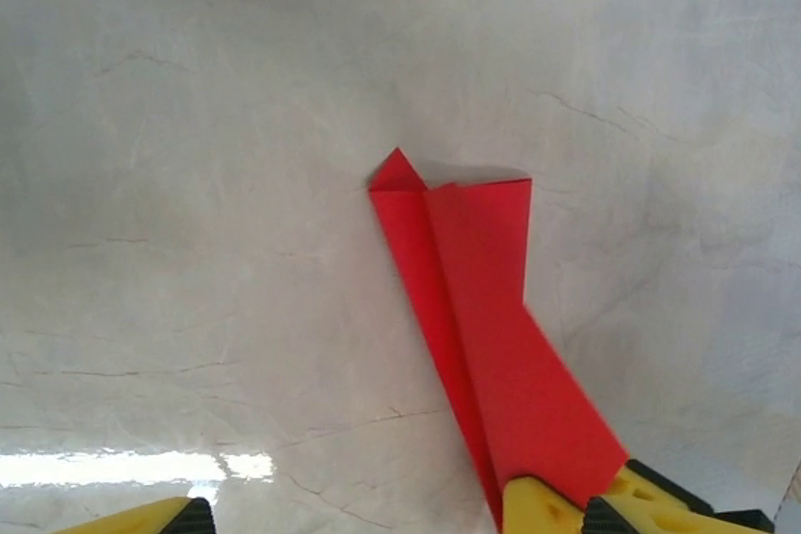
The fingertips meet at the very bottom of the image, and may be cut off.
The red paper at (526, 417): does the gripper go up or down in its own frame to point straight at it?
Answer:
down
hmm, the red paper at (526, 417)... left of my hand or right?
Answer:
right
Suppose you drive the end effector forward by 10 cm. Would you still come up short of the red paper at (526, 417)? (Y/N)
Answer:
N
